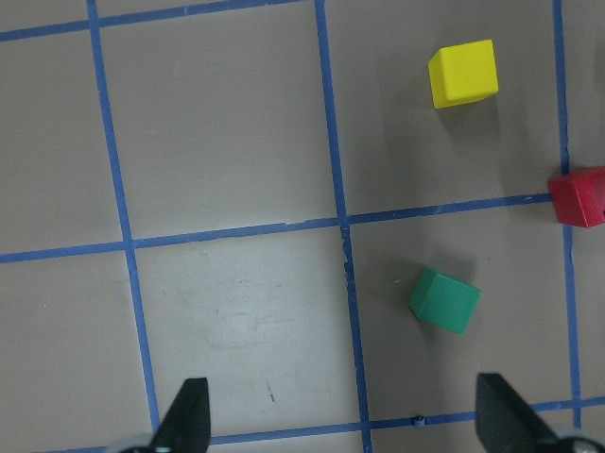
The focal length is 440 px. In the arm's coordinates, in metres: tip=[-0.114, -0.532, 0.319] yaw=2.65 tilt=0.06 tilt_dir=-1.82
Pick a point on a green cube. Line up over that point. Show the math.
Green cube: pixel (444, 301)
Going straight down, the gripper lands at: (322, 263)
Gap right in the image ≈ 0.120 m
Gap up in the image ≈ -0.033 m
Image right, in the arm's axes = (cos(yaw), sin(yaw)) = (cos(2.65), sin(2.65)) = (-0.882, 0.472)
Image up, in the arm's axes = (-sin(yaw), cos(yaw)) = (-0.472, -0.882)
Move = gap right * image right + gap up * image up = 0.120 * (-0.882, 0.472) + (-0.033) * (-0.472, -0.882) = (-0.090, 0.086) m
Goal = tip + move = (-0.114, -0.532) + (-0.090, 0.086) = (-0.204, -0.446) m
Distance to move = sqrt((-0.090)^2 + 0.086^2) = 0.124 m
Lined up already (within 0.02 m)? 0.124 >= 0.02, so no
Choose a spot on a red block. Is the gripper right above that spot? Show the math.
Red block: pixel (577, 192)
Going straight down, the gripper lands at: (322, 263)
Gap right in the image ≈ 0.247 m
Gap up in the image ≈ 0.072 m
Image right, in the arm's axes = (cos(yaw), sin(yaw)) = (cos(2.65), sin(2.65)) = (-0.882, 0.472)
Image up, in the arm's axes = (-sin(yaw), cos(yaw)) = (-0.472, -0.882)
Move = gap right * image right + gap up * image up = 0.247 * (-0.882, 0.472) + 0.072 * (-0.472, -0.882) = (-0.252, 0.053) m
Goal = tip + move = (-0.114, -0.532) + (-0.252, 0.053) = (-0.366, -0.479) m
Distance to move = sqrt((-0.252)^2 + 0.053^2) = 0.258 m
Lined up (within 0.02 m)? 0.258 >= 0.02, so no
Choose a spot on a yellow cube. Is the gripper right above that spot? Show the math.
Yellow cube: pixel (463, 75)
Going straight down, the gripper lands at: (322, 263)
Gap right in the image ≈ 0.136 m
Gap up in the image ≈ 0.186 m
Image right, in the arm's axes = (cos(yaw), sin(yaw)) = (cos(2.65), sin(2.65)) = (-0.882, 0.472)
Image up, in the arm's axes = (-sin(yaw), cos(yaw)) = (-0.472, -0.882)
Move = gap right * image right + gap up * image up = 0.136 * (-0.882, 0.472) + 0.186 * (-0.472, -0.882) = (-0.208, -0.100) m
Goal = tip + move = (-0.114, -0.532) + (-0.208, -0.100) = (-0.322, -0.632) m
Distance to move = sqrt((-0.208)^2 + (-0.100)^2) = 0.231 m
Lined up (within 0.02 m)? 0.231 >= 0.02, so no
